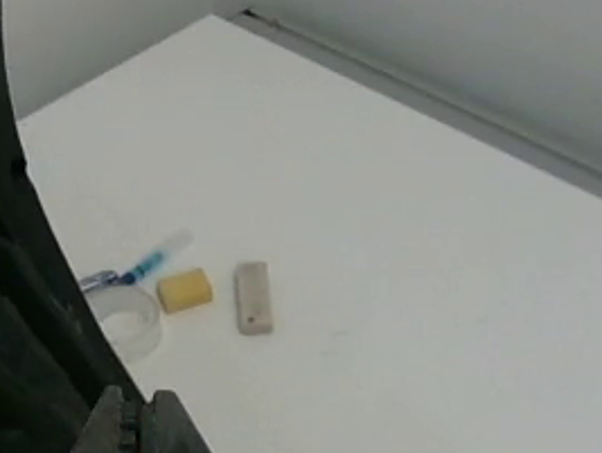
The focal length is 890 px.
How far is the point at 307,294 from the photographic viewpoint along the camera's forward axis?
0.59m

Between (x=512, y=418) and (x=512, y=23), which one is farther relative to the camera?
(x=512, y=23)

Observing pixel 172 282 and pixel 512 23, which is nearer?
pixel 172 282

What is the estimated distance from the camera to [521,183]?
0.67 m

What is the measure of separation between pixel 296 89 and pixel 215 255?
0.675 feet

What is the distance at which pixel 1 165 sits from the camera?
18.0 cm

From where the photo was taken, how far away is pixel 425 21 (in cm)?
78.1

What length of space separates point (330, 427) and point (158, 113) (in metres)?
0.33

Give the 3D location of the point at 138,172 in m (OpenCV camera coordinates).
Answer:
(-0.125, -0.042, 0.676)

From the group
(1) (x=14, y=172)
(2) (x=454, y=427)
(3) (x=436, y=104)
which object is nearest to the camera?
(1) (x=14, y=172)

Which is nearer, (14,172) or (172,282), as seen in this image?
(14,172)

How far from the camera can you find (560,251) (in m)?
0.62

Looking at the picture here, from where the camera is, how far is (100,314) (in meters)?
0.56

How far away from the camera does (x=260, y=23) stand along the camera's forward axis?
2.893ft

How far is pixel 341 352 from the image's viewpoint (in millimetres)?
550

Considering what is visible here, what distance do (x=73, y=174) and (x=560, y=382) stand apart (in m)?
0.38

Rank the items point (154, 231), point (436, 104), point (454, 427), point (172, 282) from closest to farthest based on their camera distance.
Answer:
point (454, 427), point (172, 282), point (154, 231), point (436, 104)

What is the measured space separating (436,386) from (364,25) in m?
0.41

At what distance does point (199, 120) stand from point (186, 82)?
5.7cm

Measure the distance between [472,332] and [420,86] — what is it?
0.977 feet

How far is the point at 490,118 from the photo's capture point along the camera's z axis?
2.507 ft

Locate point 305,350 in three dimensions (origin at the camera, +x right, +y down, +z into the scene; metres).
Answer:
(0.002, 0.077, 0.551)

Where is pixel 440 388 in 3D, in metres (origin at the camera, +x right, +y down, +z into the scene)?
(0.080, 0.095, 0.532)
